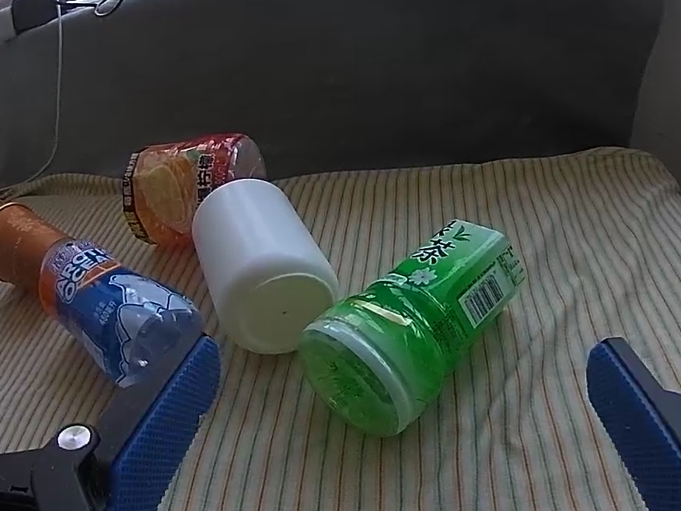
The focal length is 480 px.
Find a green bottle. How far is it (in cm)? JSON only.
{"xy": [413, 323], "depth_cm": 20.4}
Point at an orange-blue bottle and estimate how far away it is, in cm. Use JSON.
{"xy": [117, 307], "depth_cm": 21.4}
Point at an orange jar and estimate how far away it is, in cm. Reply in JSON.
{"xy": [187, 190], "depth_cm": 31.0}
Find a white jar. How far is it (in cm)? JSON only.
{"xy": [261, 276], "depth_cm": 23.3}
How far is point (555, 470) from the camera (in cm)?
18.9
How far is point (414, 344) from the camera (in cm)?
19.7
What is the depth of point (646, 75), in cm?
42.9
